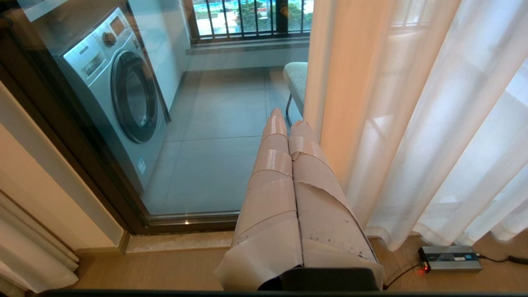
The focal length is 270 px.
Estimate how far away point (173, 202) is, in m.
1.240
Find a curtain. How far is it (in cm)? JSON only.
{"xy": [371, 103], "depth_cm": 66.0}
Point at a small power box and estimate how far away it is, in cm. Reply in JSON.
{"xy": [449, 258], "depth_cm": 116.7}
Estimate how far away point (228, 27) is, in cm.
67.5
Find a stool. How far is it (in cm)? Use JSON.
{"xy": [296, 78], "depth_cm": 77.4}
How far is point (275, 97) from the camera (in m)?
0.827
